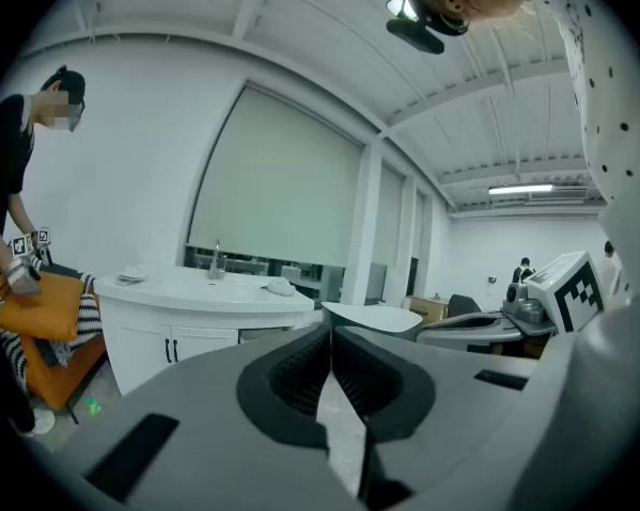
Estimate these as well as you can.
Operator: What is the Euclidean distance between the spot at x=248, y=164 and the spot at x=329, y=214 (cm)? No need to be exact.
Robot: 65 cm
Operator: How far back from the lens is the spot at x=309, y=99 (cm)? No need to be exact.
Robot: 76 cm
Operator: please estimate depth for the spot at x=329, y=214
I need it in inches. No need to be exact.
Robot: 46 in
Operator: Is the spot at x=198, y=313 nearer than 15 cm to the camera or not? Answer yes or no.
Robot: No
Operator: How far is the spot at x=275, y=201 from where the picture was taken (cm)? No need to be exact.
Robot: 94 cm
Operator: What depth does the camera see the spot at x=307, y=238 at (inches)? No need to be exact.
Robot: 44 in
